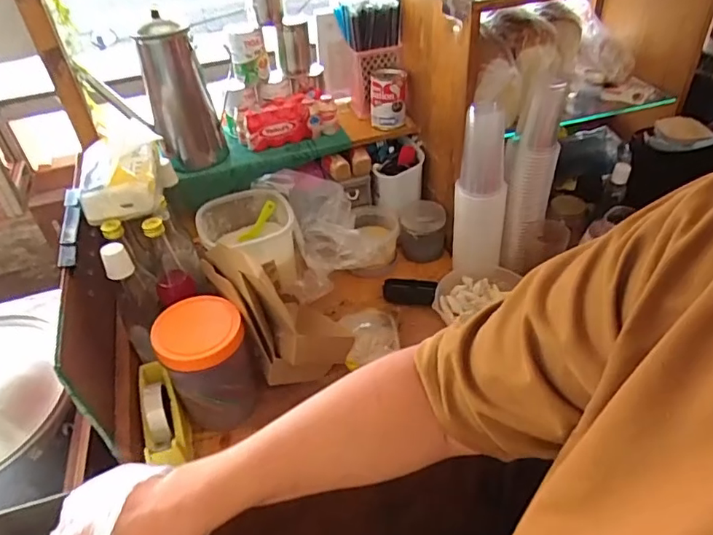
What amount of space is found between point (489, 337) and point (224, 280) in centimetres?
50.6

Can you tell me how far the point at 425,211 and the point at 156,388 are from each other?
58.7cm

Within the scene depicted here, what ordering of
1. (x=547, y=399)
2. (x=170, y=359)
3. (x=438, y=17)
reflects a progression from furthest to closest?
(x=438, y=17), (x=170, y=359), (x=547, y=399)

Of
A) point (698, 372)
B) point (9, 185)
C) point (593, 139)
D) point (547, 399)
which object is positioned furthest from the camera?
point (9, 185)

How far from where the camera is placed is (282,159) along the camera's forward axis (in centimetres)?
103.8

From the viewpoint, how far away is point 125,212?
2.636ft

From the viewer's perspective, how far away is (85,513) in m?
0.414

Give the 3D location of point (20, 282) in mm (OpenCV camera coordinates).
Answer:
(-1540, 68, 2453)

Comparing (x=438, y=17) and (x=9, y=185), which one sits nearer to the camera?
(x=438, y=17)

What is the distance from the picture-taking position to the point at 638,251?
0.275m

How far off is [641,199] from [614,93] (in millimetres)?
213

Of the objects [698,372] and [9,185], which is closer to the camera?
[698,372]

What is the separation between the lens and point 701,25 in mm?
993

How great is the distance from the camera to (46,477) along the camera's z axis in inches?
30.11

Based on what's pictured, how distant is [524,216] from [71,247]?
750 mm

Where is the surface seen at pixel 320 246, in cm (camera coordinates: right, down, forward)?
(-6.5, -3.8, 97.9)

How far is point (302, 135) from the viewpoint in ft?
3.500

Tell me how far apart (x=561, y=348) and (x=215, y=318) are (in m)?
0.555

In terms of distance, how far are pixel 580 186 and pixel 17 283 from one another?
2446 millimetres

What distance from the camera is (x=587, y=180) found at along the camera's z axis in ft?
3.518

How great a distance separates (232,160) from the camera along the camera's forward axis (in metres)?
1.037

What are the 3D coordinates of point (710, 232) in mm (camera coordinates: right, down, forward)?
(159, -16, 236)

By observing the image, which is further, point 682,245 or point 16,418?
point 16,418
